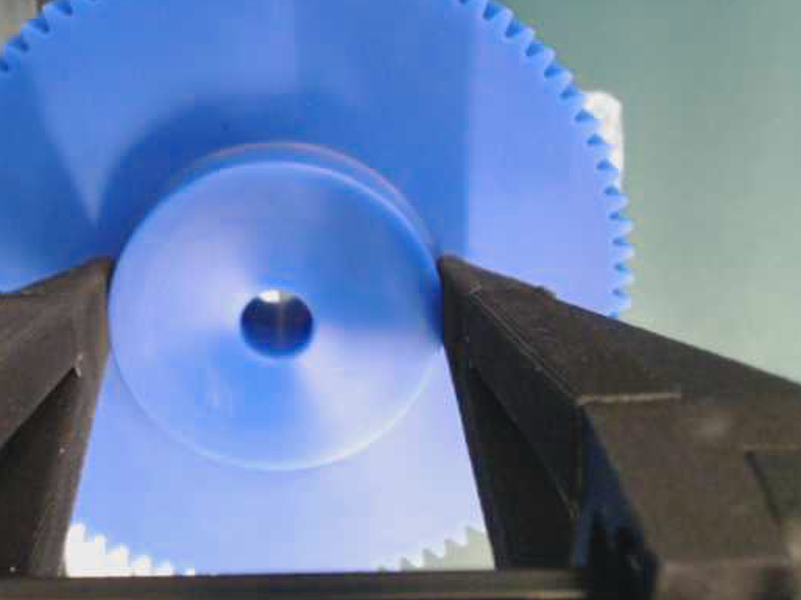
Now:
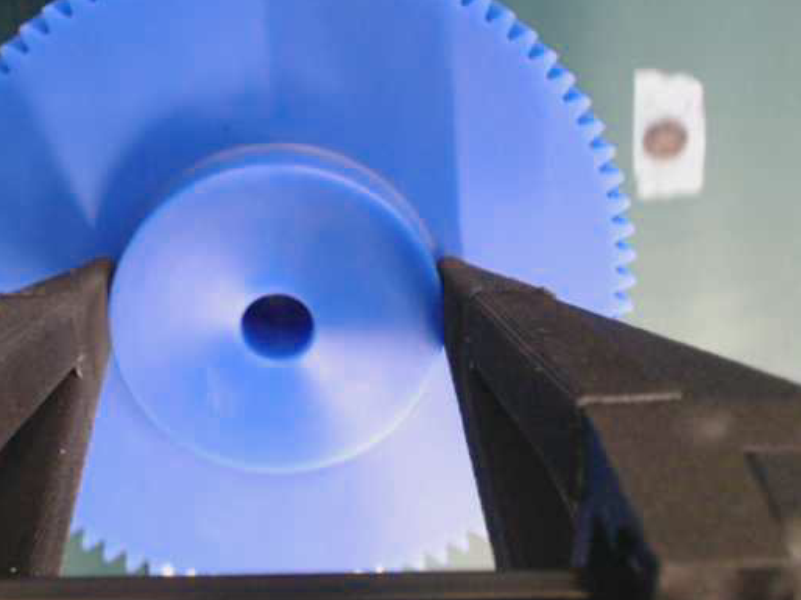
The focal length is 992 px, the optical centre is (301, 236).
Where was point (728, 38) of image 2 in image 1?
[644, 52]
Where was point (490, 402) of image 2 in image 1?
on the gripper
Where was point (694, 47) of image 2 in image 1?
[610, 60]
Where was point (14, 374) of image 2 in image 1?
on the gripper
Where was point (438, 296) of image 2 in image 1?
moved
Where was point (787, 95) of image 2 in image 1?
[702, 112]
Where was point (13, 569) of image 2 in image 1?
on the gripper
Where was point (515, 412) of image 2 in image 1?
on the gripper
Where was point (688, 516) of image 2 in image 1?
on the gripper
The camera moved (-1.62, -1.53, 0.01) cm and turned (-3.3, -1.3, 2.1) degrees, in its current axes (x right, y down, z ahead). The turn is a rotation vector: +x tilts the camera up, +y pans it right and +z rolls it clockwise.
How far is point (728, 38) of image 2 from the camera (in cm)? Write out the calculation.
In image 1: (644, 52)
Lens distortion: small
Without the rotation = (644, 52) rotated by (3.3, 1.3, -2.1) degrees = (666, -23)
Disparity in x = 666 - 728 = -62 px
Pixels from centre = 666 - 301 = 365 px
Depth = (focal length * move right - pixels from centre * move ahead) / disparity = (992 * (-1.62) - 365 * 0.01) / (-62) = (-1607.04 - 3.65) / (-62) = -1610.69 / (-62) = 26.0 cm
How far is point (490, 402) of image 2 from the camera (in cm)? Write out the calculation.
In image 1: it moves with the camera, so can't triangulate
Depth by eye ≈ 13.7 cm
